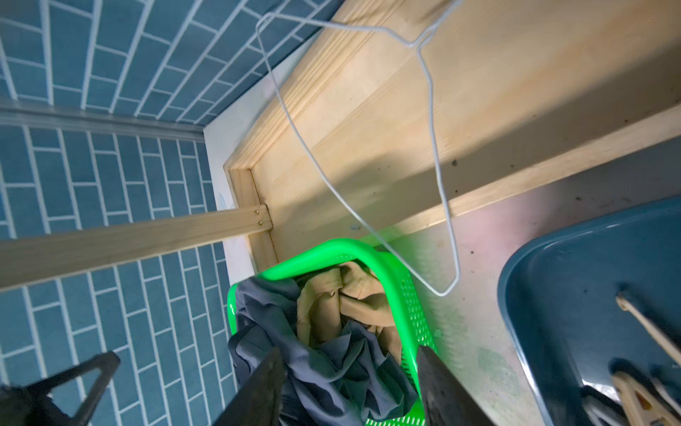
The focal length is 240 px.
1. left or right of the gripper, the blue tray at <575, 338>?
right
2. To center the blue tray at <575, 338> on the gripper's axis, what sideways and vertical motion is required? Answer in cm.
20.0 right, then 8.9 down
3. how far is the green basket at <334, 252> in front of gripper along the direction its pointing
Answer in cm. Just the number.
15.3
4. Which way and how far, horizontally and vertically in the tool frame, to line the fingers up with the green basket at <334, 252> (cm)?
1.1 left, then 5.5 down
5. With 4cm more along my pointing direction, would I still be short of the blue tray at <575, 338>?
Yes
